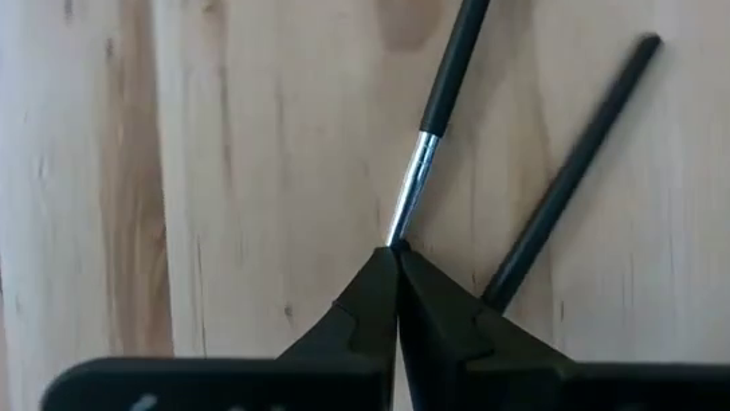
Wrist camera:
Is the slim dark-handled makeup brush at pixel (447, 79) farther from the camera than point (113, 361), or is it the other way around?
the slim dark-handled makeup brush at pixel (447, 79)
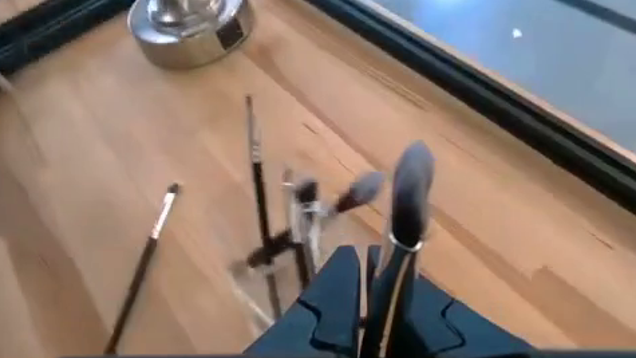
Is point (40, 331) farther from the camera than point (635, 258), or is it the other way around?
point (40, 331)
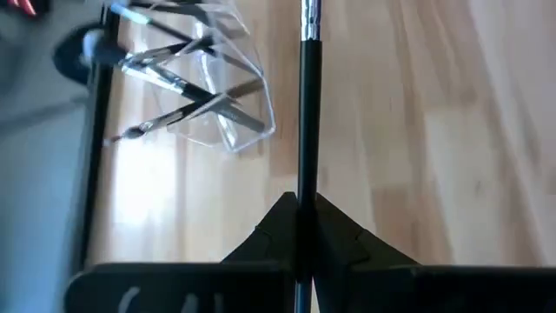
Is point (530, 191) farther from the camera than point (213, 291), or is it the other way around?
point (530, 191)
